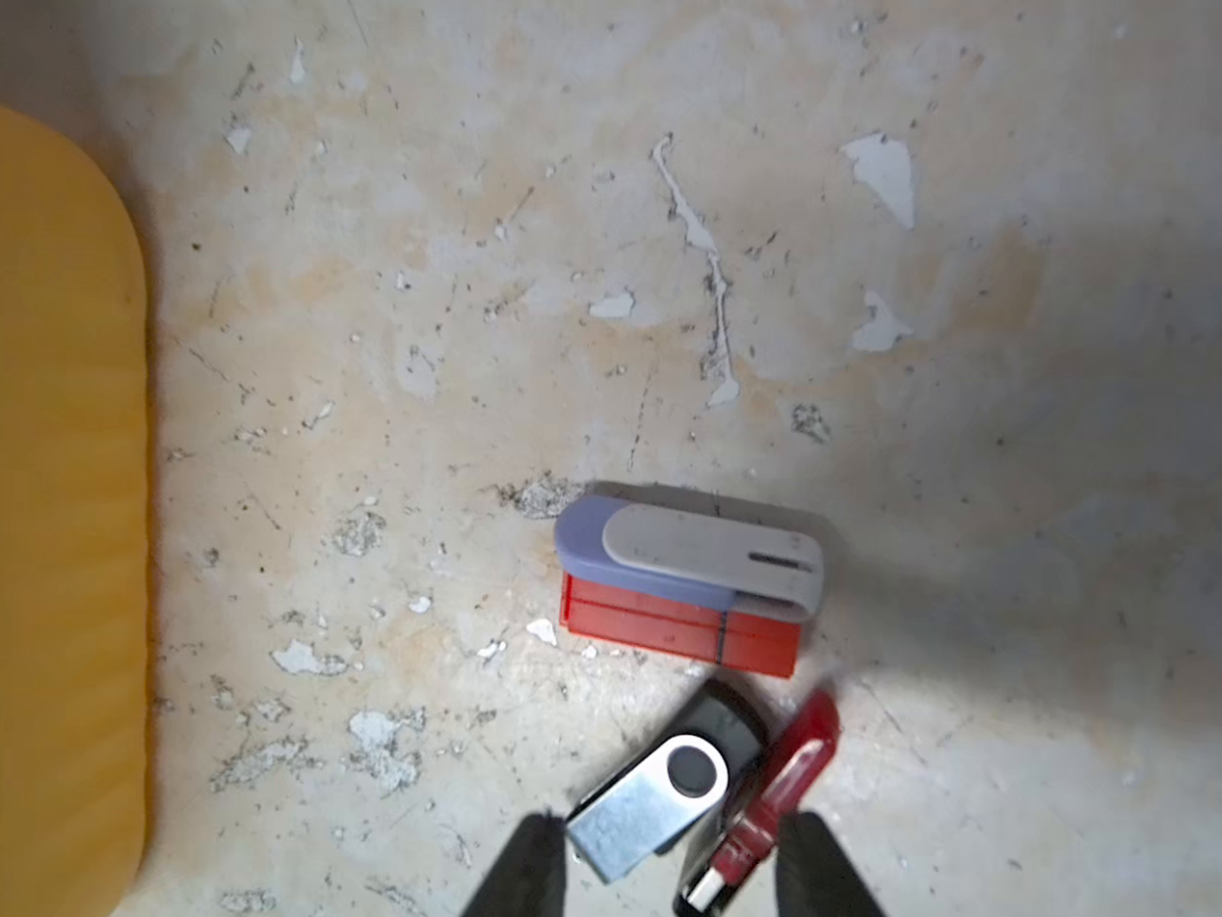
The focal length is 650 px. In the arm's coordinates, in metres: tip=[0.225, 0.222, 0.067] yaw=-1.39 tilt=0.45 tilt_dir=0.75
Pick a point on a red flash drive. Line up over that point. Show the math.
Red flash drive: at (804, 748)
Spot straight below the gripper: (699, 704)
Gap right in the picture ~ 0.023 m
Gap up in the picture ~ -0.006 m
Picture right, in the arm's axes = (cos(yaw), sin(yaw)) = (cos(-1.39), sin(-1.39)) = (0.180, -0.984)
Picture up, in the arm's axes = (-sin(yaw), cos(yaw)) = (0.984, 0.180)
Move = gap right * picture right + gap up * picture up = 0.023 * (0.180, -0.984) + (-0.006) * (0.984, 0.180) = (-0.002, -0.024) m
New position = tip + move = (0.225, 0.222) + (-0.002, -0.024) = (0.223, 0.198) m
Distance to move = sqrt((-0.002)**2 + (-0.024)**2) = 0.024 m
Lined up before moving (within 0.02 m)? 0.024 >= 0.02, so no
